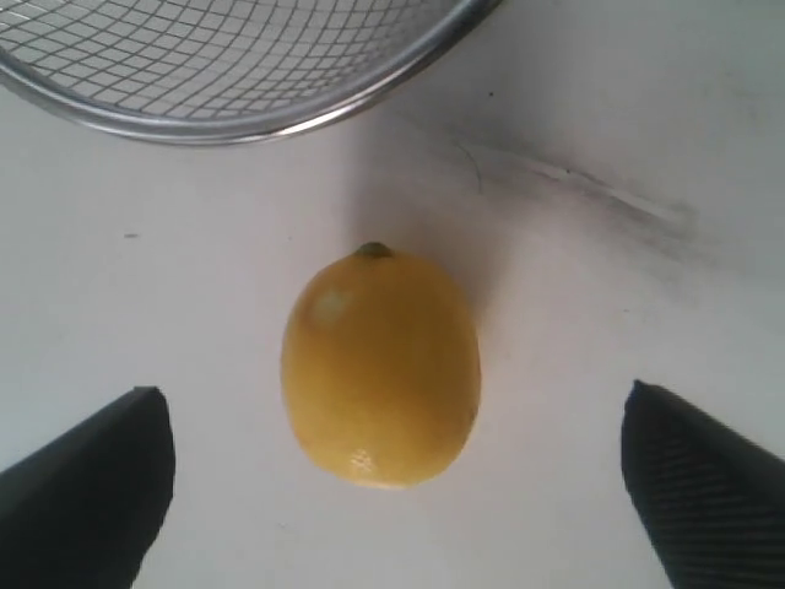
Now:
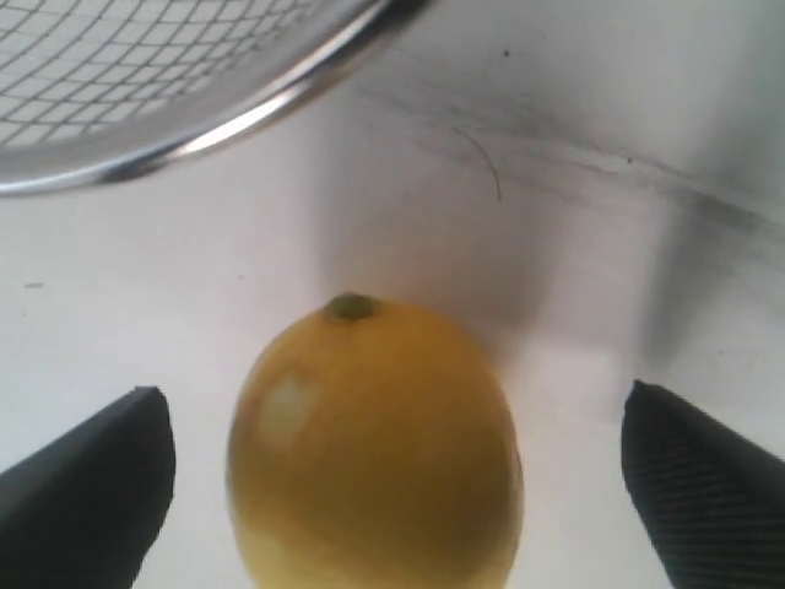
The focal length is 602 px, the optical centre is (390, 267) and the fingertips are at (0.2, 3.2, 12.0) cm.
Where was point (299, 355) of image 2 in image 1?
[339, 277]
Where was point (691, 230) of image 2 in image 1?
[607, 222]
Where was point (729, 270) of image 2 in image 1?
[631, 251]
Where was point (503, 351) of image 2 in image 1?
[475, 300]
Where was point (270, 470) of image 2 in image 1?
[317, 344]
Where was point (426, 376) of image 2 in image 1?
[421, 294]
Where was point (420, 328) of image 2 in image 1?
[419, 267]
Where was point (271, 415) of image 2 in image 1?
[320, 308]
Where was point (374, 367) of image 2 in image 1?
[388, 285]
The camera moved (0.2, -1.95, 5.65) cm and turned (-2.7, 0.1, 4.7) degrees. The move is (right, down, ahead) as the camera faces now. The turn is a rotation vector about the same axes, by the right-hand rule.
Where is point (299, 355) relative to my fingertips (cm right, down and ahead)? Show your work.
Match in image 1: (339, 277)
Lens distortion: small
Without the rotation = (339, 277) rotated by (2.7, -0.1, -4.7) degrees = (338, 253)
Shift in y = 253 − 355 = -102 px
Pixels from centre = 253 − 267 = -14 px
Depth = (focal length × move down − pixels from centre × move ahead) / shift = (602 × (-1.95) − (-14) × 5.65) / (-102) = (-1173.9 − (-79.1)) / (-102) = -1094.8 / (-102) = 10.7 cm
Right of the camera = (x − centre x) × depth / focal length = (299 − 390) × 10.7 / 602 = -1.6 cm
Down from the camera = (y − centre y) × depth / focal length = (355 − 267) × 10.7 / 602 = 1.6 cm
Offset = (right, down, depth) − fingertips = (-1.6, 1.6, 10.7) − (0.2, 3.2, 12.0) = (-1.8, -1.6, -1.3) cm
Between the fingers? no
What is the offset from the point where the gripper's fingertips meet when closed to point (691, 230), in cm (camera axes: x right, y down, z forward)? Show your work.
Match in image 1: (607, 222)
Lens distortion: small
Without the rotation = (607, 222) rotated by (2.7, -0.1, -4.7) degrees = (601, 176)
Shift in x = 601 − 691 = -90 px
Pixels from centre = 601 − 390 = 211 px
Depth = (focal length × move right − pixels from centre × move ahead) / shift = (602 × 0.2 − 211 × 5.65) / (-90) = (120.4 − 1192.15) / (-90) = -1071.75 / (-90) = 11.9 cm
Right of the camera = (x − centre x) × depth / focal length = (691 − 390) × 11.9 / 602 = 6.0 cm
Down from the camera = (y − centre y) × depth / focal length = (230 − 267) × 11.9 / 602 = -0.7 cm
Offset = (right, down, depth) − fingertips = (6.0, -0.7, 11.9) − (0.2, 3.2, 12.0) = (5.8, -3.9, -0.1) cm
Between the fingers? no
